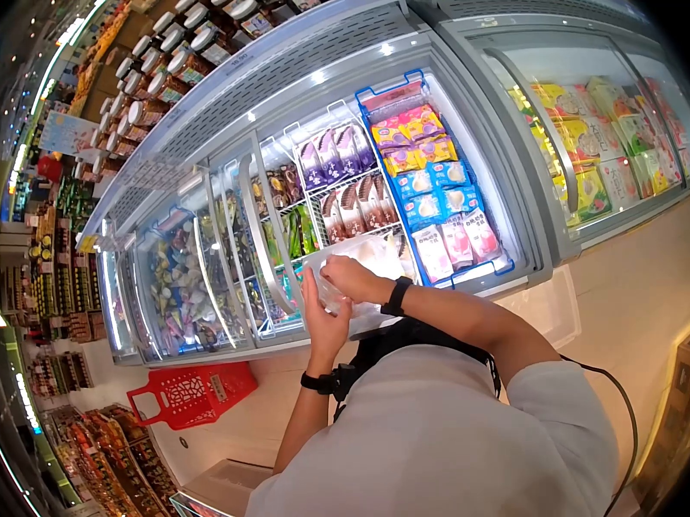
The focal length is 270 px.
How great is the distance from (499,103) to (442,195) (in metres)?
0.357

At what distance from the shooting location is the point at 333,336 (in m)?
0.431

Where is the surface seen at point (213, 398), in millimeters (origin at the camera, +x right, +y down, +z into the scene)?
(-829, 886, 1372)

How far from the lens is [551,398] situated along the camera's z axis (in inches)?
6.78

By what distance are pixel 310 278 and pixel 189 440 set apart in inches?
131.49

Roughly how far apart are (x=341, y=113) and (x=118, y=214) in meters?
1.381

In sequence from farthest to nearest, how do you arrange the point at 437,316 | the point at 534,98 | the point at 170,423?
the point at 170,423 → the point at 534,98 → the point at 437,316

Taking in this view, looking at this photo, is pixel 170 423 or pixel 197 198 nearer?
pixel 197 198

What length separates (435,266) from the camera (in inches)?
31.03

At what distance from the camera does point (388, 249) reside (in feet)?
2.720

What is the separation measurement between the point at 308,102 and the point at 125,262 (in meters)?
1.323

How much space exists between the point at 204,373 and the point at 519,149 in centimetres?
194.0

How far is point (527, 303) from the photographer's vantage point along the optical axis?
3.717ft

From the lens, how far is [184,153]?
89.8 cm

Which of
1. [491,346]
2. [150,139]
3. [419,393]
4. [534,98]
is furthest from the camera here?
[150,139]

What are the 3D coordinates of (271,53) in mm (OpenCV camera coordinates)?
(-260, -783, 761)

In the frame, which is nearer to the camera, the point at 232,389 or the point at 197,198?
the point at 197,198

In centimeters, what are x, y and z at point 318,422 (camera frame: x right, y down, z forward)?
(-4.4, 28.8, 40.5)

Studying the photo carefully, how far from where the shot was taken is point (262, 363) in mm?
1769

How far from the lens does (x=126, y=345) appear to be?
151.7 centimetres

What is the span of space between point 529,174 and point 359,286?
51.7cm

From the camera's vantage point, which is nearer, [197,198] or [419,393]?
[419,393]

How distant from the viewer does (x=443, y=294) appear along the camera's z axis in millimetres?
427
